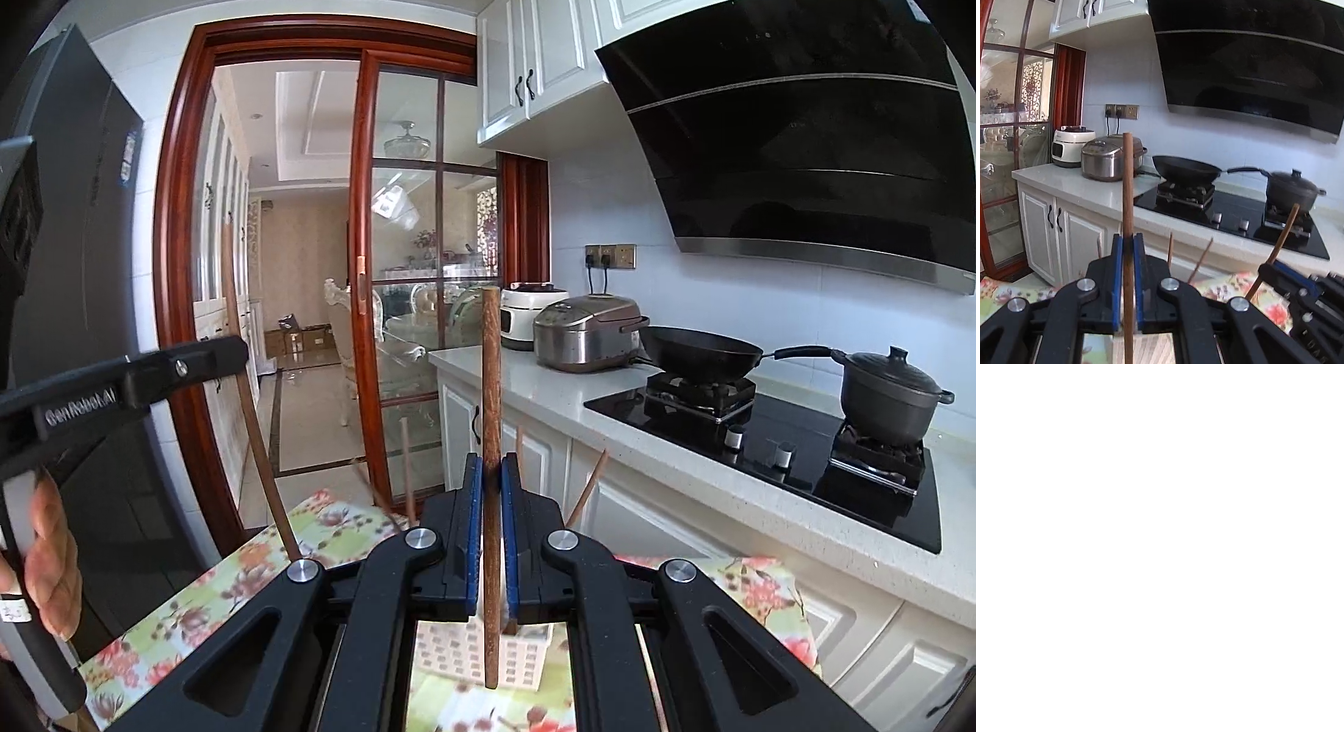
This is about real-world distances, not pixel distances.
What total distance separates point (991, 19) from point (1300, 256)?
1886mm

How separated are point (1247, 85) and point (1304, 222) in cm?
61.4

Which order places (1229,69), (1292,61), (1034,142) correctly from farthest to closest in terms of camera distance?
(1034,142) → (1229,69) → (1292,61)

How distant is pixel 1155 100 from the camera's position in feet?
4.23

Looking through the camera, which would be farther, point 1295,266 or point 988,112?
point 988,112

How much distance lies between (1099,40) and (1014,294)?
142.1cm

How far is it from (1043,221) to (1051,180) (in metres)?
0.23

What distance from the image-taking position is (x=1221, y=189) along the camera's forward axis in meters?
1.18

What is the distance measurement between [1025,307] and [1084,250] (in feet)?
3.29

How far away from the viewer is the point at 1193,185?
3.010ft

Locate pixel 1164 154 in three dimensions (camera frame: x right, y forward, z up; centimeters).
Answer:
(1.8, 133.2, 16.3)

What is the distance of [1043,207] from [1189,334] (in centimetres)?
116.6

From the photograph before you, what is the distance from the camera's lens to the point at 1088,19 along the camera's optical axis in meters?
0.94

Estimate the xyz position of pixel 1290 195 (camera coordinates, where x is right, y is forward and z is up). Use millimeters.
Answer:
(481, 733, -47)

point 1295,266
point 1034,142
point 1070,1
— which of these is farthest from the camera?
point 1034,142

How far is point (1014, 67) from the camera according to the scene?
1.07m

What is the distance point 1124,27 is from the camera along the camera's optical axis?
0.97 meters

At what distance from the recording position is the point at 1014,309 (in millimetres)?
53

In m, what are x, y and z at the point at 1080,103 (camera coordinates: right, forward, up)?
(-0.591, 1.511, 0.590)

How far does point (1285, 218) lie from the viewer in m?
0.76

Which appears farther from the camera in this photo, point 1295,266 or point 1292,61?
point 1292,61

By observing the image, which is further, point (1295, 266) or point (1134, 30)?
point (1134, 30)

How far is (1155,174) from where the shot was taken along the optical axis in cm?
133.3
